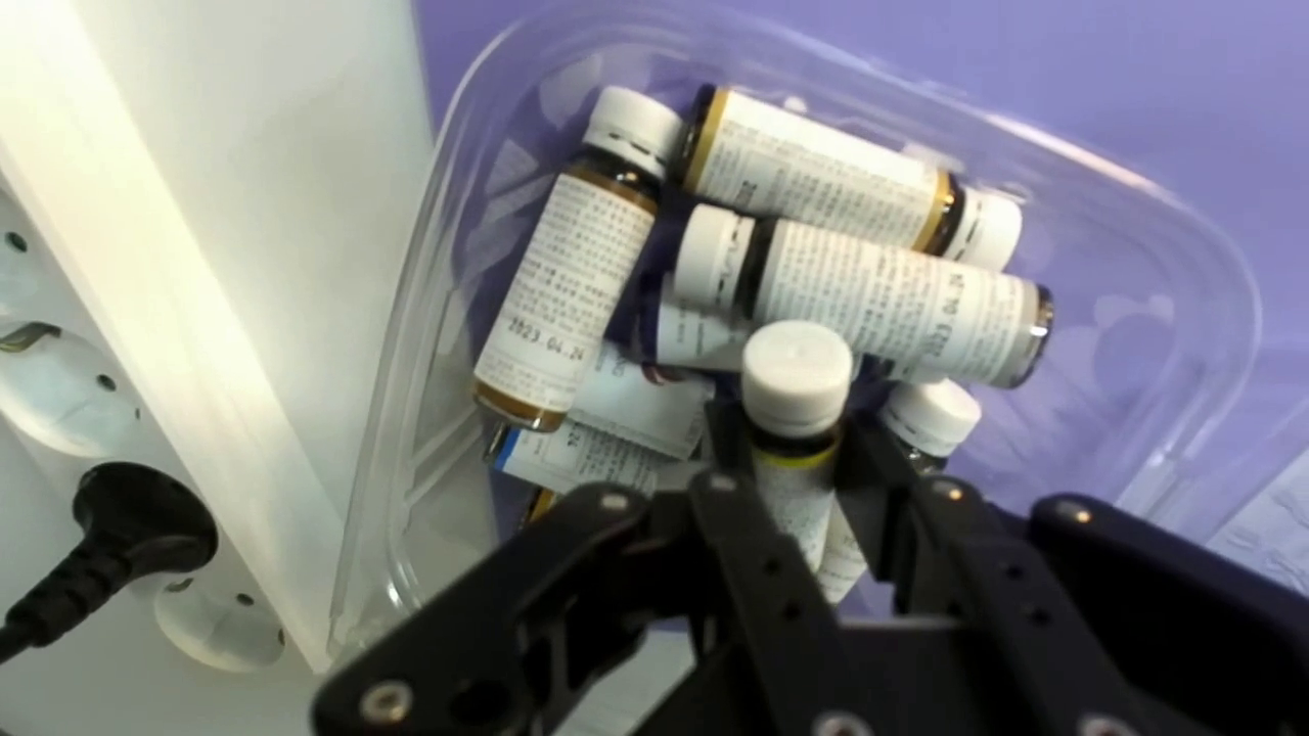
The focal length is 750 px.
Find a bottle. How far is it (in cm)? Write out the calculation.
Location: (601, 205)
Edges: (509, 422), (649, 99)
Apparent size = sqrt((649 - 509)^2 + (422 - 99)^2) = 352 px
Physical size: about 7.6 cm
Distance from the camera = focal length * physical size / apparent size = 750 * 7.6 / 352 = 16.2 cm
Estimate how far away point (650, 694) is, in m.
0.28
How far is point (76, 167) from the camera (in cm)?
17.9
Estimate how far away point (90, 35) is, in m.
0.18
